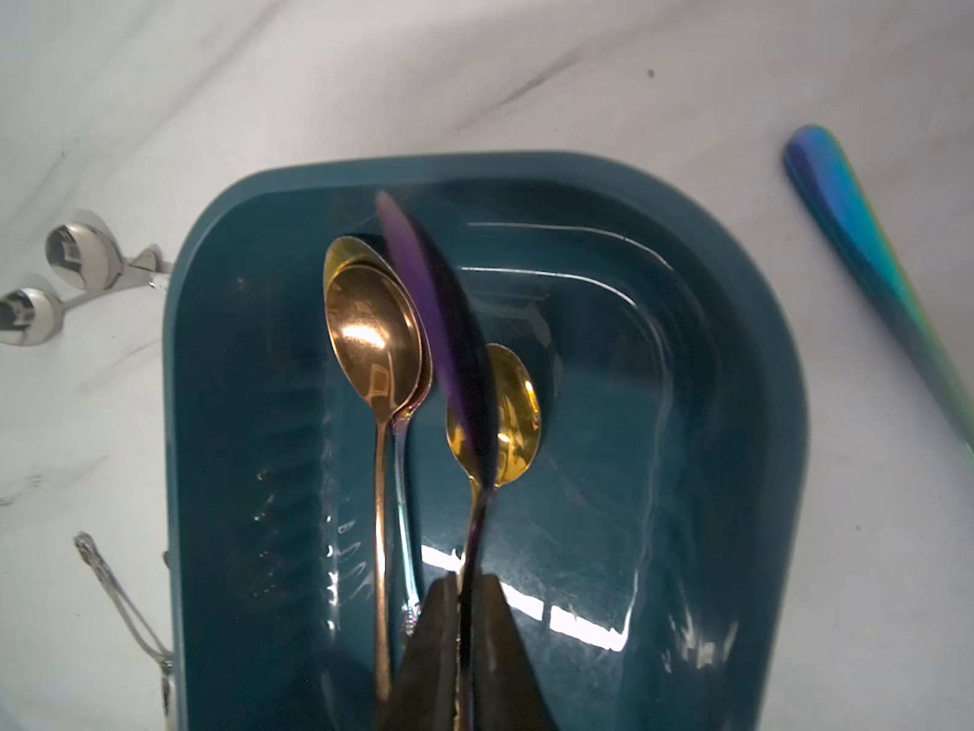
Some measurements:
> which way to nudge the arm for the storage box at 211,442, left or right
left
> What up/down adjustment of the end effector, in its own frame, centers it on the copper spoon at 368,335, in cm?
3.3 centimeters up
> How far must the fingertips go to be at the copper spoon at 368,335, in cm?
8.3 centimeters
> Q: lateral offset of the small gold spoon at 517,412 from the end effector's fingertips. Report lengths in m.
0.017 meters to the right
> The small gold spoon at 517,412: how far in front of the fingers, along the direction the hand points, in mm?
51 millimeters
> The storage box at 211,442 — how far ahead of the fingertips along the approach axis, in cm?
5.3 centimeters
